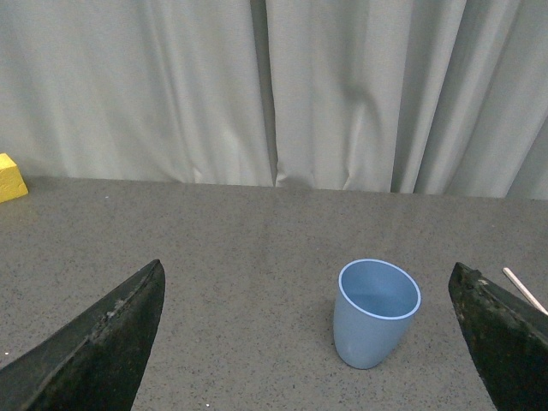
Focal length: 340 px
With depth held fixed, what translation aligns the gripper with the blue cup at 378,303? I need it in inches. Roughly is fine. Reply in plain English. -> 4 inches to the right and 8 inches down, then it's aligned.
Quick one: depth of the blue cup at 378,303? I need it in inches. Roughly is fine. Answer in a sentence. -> That's 15 inches.
